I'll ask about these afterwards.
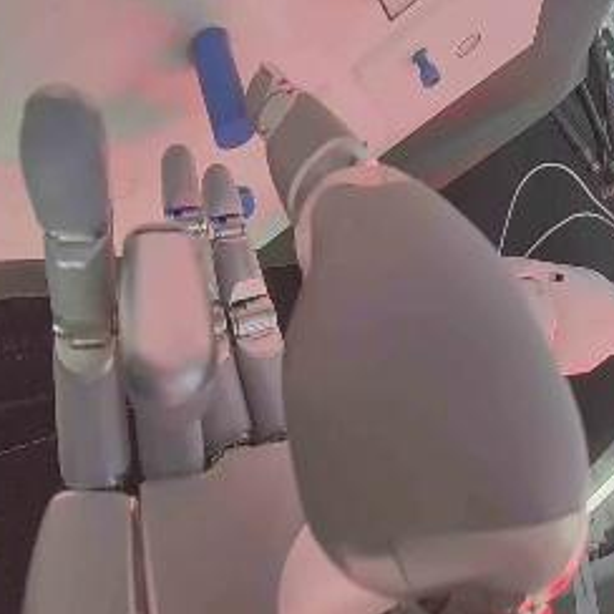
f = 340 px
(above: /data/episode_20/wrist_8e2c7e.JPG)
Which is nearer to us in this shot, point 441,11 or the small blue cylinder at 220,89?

The small blue cylinder at 220,89.

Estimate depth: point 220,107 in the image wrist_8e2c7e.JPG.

Approx. 0.109 m.

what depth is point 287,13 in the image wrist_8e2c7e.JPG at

Approx. 0.132 m.

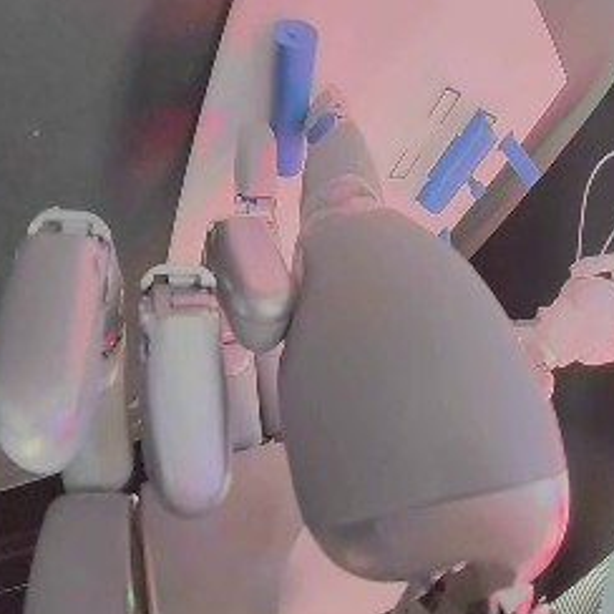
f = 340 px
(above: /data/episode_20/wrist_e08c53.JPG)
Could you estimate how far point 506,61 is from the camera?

Approx. 0.181 m.

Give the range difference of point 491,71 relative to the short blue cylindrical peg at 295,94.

Approx. 0.076 m.

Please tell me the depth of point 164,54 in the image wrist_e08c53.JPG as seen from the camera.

Approx. 0.083 m.

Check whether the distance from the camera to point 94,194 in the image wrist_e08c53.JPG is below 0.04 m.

No.

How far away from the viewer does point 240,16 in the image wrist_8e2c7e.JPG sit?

Approx. 0.123 m.

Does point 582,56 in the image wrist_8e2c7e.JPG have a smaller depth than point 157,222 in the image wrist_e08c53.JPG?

No.

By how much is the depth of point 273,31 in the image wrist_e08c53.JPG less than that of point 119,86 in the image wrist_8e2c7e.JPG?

0.035 m.

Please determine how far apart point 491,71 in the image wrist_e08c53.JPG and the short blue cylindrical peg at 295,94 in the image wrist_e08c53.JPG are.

Approx. 0.162 m.

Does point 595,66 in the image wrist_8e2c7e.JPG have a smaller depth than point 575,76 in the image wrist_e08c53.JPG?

No.

